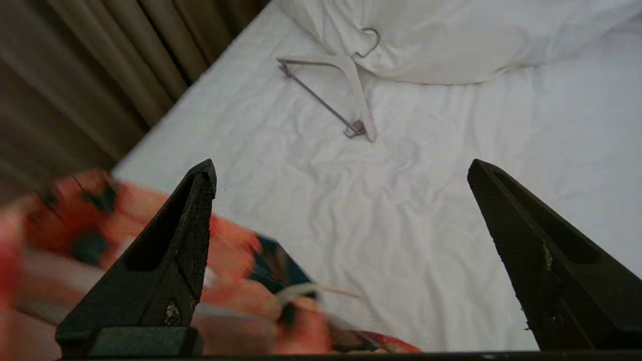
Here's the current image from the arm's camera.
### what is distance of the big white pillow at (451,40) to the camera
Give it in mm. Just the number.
734

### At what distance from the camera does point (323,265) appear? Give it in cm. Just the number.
59.8

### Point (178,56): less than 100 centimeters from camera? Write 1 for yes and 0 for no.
0

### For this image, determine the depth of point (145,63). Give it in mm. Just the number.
1459

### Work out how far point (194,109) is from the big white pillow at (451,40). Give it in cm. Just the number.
71.2

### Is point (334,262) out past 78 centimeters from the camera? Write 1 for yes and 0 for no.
0

